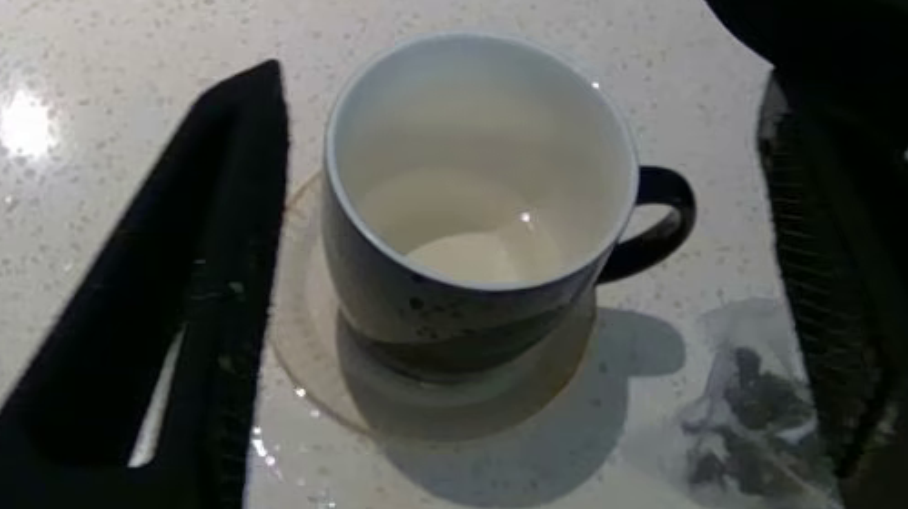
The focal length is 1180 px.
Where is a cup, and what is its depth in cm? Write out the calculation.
Pixel: (492, 182)
Opposite edges: (334, 281), (607, 100)
Size in pixels = √((607 − 334)² + (281 − 100)²) = 328 px
Actual size ≈ 10.0 cm
Depth = focal length × actual size ÷ size in pixels = 1180 × 10.0 ÷ 328 = 36.0 cm
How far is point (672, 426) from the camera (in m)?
0.415
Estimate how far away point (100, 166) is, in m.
0.438
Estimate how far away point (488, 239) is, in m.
0.368
